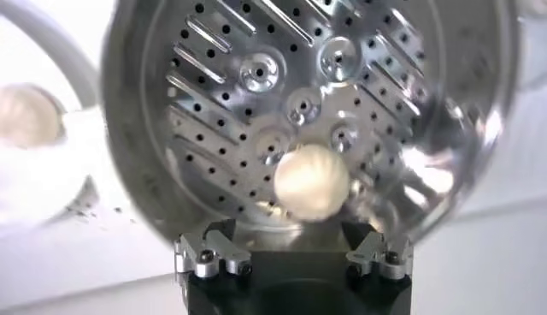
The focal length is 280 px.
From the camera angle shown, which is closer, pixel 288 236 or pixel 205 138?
pixel 205 138

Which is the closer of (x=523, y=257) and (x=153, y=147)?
(x=153, y=147)

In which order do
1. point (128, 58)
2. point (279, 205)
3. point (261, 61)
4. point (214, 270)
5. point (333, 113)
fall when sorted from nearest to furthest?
point (214, 270) → point (128, 58) → point (261, 61) → point (333, 113) → point (279, 205)

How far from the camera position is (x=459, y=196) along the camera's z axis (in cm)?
25.3

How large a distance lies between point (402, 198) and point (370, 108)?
9.8 cm

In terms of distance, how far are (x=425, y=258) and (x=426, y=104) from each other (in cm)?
32.0

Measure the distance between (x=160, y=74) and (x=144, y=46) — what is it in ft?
0.079

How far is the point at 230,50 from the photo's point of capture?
0.236 m

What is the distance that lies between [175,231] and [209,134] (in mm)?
92

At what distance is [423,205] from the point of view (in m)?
0.264

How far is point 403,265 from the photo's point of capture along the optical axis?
0.481 ft

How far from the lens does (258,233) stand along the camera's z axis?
30.9cm

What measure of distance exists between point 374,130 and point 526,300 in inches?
14.26

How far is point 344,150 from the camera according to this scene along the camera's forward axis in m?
0.291

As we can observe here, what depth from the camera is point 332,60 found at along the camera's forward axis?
25.2 cm

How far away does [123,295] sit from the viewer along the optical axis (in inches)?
19.58

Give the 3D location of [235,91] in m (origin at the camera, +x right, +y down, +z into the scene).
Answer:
(-0.037, -0.062, 0.251)

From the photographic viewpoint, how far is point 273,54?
24.2 centimetres

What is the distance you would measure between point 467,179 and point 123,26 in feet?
0.946

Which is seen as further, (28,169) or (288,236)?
(28,169)

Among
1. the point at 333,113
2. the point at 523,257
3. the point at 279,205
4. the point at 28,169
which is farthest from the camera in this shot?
the point at 523,257

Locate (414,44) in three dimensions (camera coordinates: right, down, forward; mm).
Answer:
(125, -105, 256)

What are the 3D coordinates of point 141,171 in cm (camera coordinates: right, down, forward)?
(-10.2, 0.8, 21.2)
